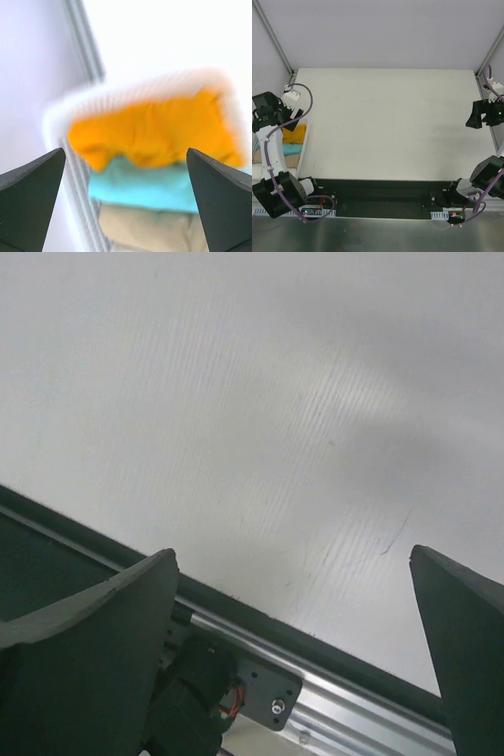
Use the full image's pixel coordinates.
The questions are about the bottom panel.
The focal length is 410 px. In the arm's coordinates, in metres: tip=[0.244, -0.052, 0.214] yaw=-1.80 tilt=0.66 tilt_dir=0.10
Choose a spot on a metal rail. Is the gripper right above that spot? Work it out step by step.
Metal rail: pixel (307, 673)
Where the gripper would land: (359, 465)
Offset right in the picture ≈ -0.045 m
Offset up in the picture ≈ -0.216 m
Picture right, in the arm's axes = (cos(yaw), sin(yaw)) = (cos(-1.80), sin(-1.80)) = (-0.227, -0.974)
Picture up, in the arm's axes = (-sin(yaw), cos(yaw)) = (0.974, -0.227)
Move = offset right * picture right + offset up * picture up = -0.045 * (-0.227, -0.974) + (-0.216) * (0.974, -0.227) = (-0.200, 0.093) m
New position = tip + move = (0.244, -0.052) + (-0.200, 0.093) = (0.044, 0.041) m
Length of the move = sqrt((-0.200)^2 + 0.093^2) = 0.221 m
Lined up (within 0.02 m)? 0.221 >= 0.02, so no
